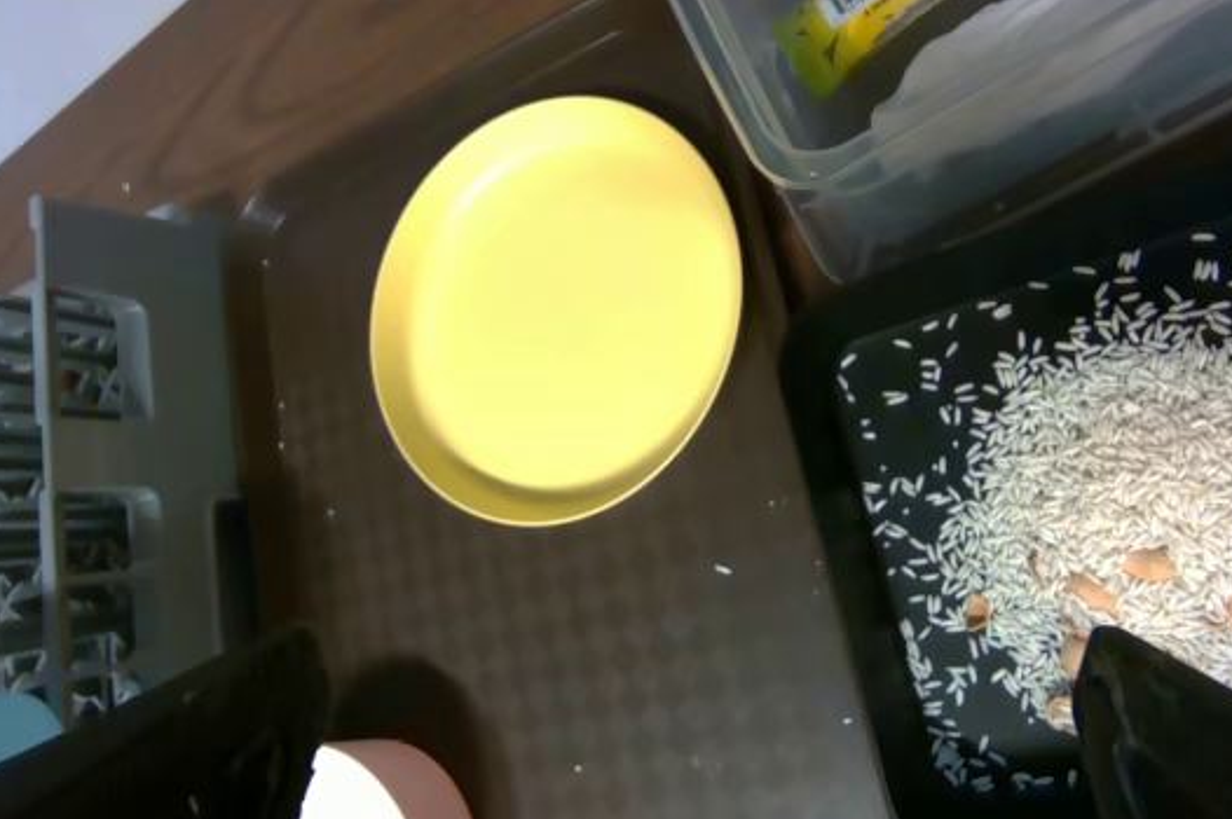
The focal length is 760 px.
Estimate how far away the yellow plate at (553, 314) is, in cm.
32.5
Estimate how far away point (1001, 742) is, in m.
0.253
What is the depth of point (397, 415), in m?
0.353
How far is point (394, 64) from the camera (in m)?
0.399
